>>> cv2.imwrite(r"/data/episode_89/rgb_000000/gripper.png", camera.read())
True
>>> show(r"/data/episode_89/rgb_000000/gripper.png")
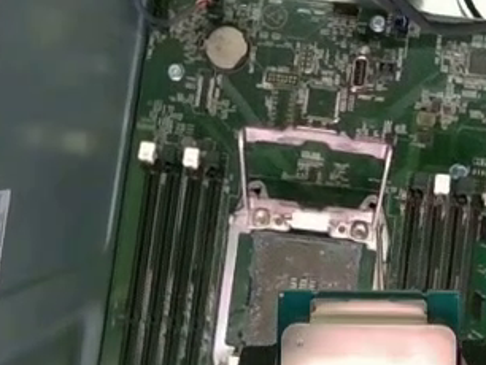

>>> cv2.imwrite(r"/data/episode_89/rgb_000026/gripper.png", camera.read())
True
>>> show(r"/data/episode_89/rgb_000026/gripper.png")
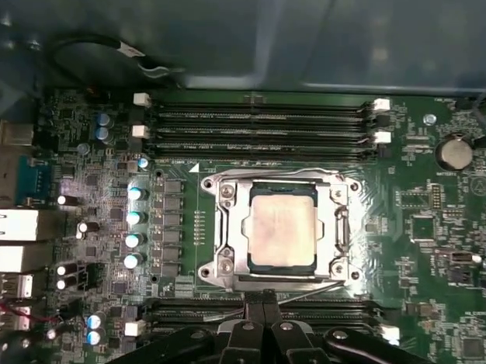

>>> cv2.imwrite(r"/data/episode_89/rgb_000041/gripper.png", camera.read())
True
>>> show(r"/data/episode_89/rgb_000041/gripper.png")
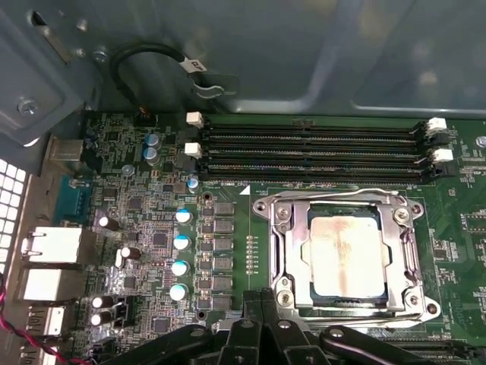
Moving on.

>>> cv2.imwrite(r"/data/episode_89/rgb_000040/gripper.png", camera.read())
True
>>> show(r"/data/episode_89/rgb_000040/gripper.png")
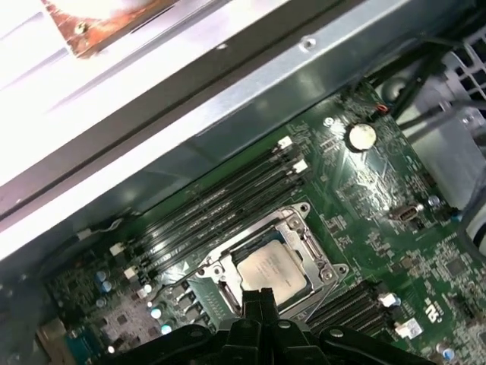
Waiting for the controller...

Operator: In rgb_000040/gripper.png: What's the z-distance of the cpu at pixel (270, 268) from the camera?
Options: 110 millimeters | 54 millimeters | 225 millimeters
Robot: 225 millimeters
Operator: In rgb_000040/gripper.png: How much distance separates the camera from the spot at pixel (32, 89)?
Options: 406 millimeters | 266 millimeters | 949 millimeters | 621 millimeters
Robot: 266 millimeters
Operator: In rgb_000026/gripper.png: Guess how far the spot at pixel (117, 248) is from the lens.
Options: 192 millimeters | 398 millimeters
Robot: 192 millimeters
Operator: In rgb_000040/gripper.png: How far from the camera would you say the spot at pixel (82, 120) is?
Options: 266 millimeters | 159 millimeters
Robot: 266 millimeters
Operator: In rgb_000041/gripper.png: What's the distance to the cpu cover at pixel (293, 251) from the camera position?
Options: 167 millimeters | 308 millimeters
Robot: 167 millimeters
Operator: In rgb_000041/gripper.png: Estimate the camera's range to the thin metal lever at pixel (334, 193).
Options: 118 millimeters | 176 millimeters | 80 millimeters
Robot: 176 millimeters
